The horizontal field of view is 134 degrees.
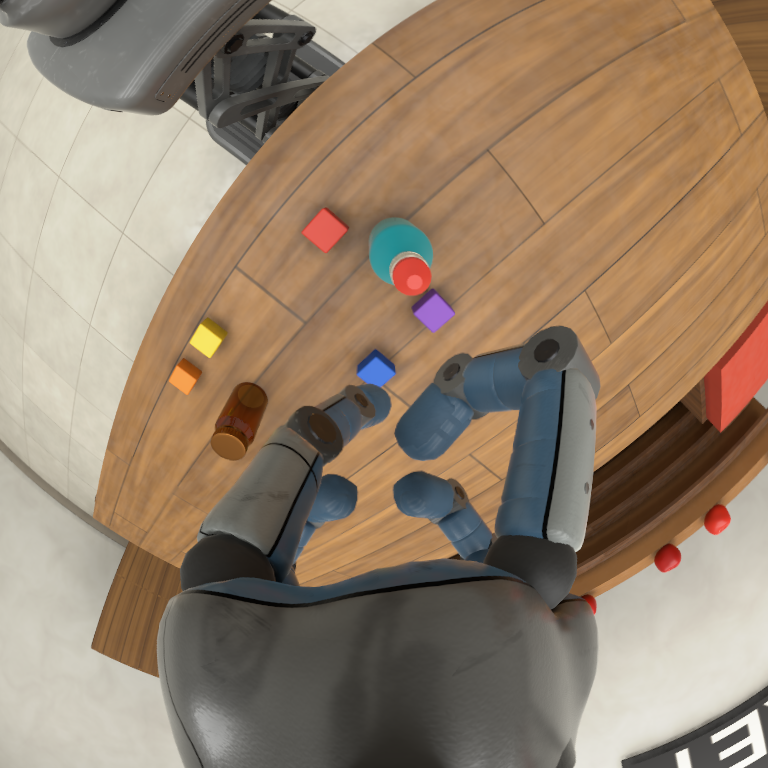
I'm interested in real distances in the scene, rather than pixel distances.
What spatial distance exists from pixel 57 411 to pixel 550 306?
9.674 feet

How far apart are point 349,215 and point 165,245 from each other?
4.002ft

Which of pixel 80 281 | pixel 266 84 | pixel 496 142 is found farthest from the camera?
pixel 80 281

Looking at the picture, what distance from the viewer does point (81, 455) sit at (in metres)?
1.83

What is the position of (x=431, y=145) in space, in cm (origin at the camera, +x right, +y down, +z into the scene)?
(6.2, -31.4, 35.0)

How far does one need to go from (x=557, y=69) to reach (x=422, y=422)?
0.55 meters

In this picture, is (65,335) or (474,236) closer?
(474,236)

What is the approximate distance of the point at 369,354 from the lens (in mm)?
516

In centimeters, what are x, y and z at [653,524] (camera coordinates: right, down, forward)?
(141.3, 73.6, 119.8)

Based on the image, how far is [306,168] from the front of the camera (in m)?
0.36

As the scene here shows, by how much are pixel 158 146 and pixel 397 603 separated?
1613 mm

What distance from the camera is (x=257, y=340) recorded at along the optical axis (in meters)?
0.50

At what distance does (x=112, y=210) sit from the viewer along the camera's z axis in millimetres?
984

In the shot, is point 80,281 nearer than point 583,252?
No

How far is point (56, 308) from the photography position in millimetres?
1184

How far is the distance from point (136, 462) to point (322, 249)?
711mm

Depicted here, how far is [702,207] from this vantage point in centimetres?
35.7

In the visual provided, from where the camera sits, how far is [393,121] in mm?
330

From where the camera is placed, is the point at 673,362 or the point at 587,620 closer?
the point at 587,620

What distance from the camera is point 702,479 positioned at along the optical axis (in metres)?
1.04

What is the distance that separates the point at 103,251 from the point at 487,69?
1706mm

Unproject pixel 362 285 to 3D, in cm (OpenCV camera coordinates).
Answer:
(-3.1, -14.2, 45.8)

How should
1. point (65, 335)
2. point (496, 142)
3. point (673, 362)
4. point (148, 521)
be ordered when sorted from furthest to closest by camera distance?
point (65, 335), point (148, 521), point (673, 362), point (496, 142)
